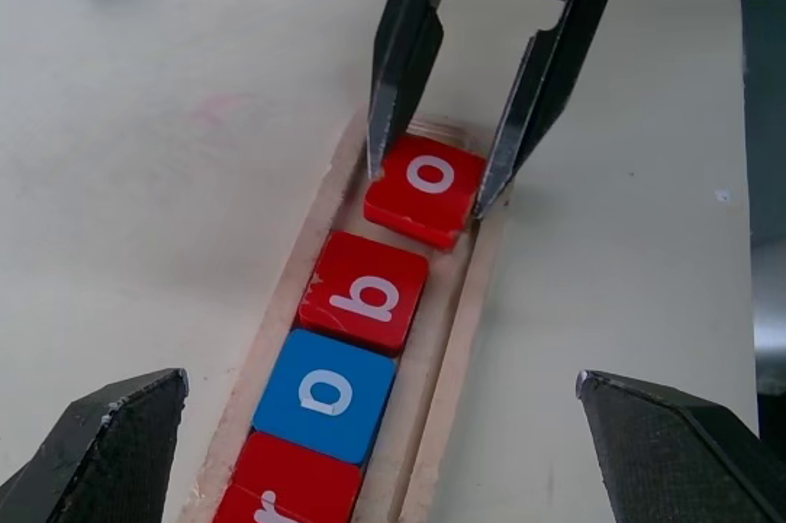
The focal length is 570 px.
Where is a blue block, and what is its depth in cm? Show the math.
Location: (324, 402)
Edges: (272, 375), (381, 415)
Apparent size = √((381 − 272)² + (415 − 375)²) = 116 px
Actual size ≈ 3.1 cm
Depth = focal length × actual size / apparent size = 570 × 3.1 / 116 = 15.2 cm
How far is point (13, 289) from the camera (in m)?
0.18
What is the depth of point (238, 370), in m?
0.16
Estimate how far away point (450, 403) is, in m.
0.15
